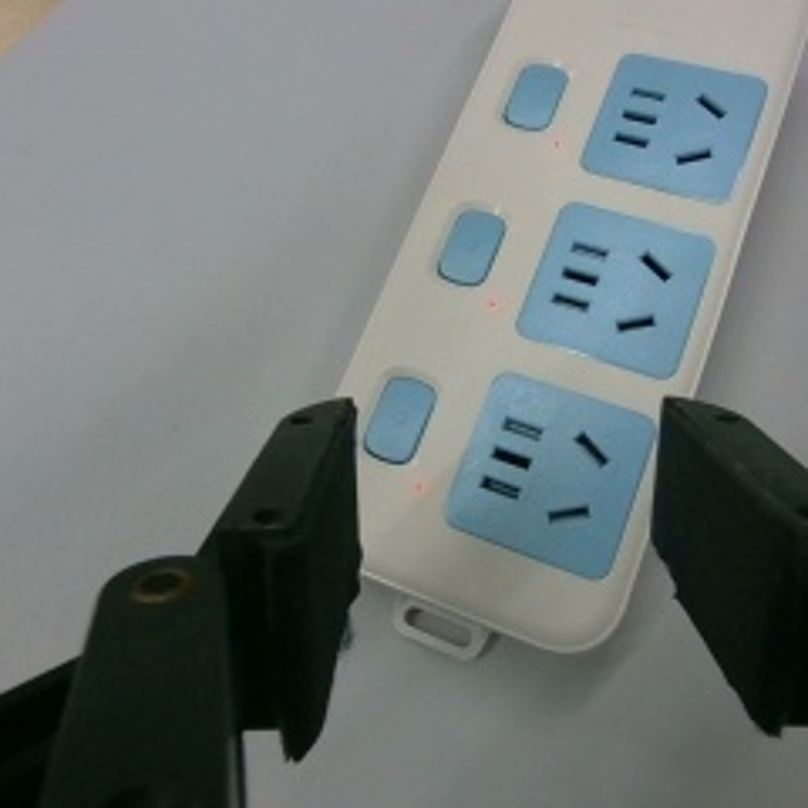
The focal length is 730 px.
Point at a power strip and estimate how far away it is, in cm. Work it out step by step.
Pixel: (543, 324)
Edges: (398, 253), (706, 352)
Size in the image = sqrt((706 - 398)**2 + (352 - 253)**2) = 324 px
Actual size ~ 7.0 cm
Distance from the camera = focal length * actual size / size in the image = 730 * 7.0 / 324 = 15.8 cm
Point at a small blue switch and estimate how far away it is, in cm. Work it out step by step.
Pixel: (409, 395)
Edges: (382, 460), (415, 382)
Size in the image = sqrt((415 - 382)**2 + (460 - 382)**2) = 85 px
Actual size ~ 1.8 cm
Distance from the camera = focal length * actual size / size in the image = 730 * 1.8 / 85 = 15.5 cm
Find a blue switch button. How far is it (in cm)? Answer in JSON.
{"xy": [536, 92], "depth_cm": 17.2}
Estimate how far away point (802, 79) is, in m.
0.200
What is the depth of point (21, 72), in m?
0.246
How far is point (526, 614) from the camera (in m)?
0.138
